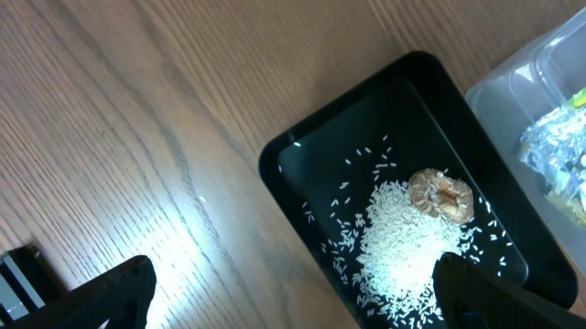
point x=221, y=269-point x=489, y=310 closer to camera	point x=489, y=310
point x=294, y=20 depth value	290 millimeters
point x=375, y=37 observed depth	297 millimeters
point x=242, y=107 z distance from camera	283 millimeters
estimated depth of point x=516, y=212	280 millimeters
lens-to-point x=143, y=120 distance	274 millimeters
